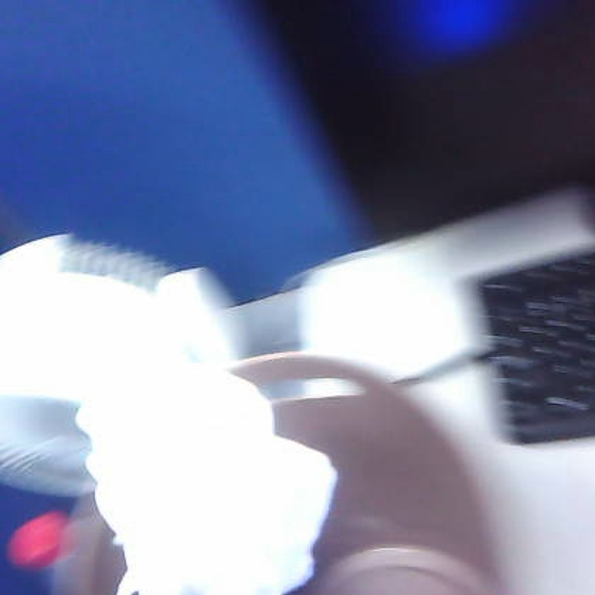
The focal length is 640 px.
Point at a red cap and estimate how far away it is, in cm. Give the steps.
Location: (38, 541)
Edge pixels: (37, 517), (37, 568)
Span in pixels = 568 - 517 = 51 px
Physical span ≈ 3.5 cm
Distance = focal length × physical span / span in pixels = 640 × 3.5 / 51 = 43.9 cm
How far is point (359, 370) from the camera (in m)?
0.311
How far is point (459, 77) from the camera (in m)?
0.358
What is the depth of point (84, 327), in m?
0.474
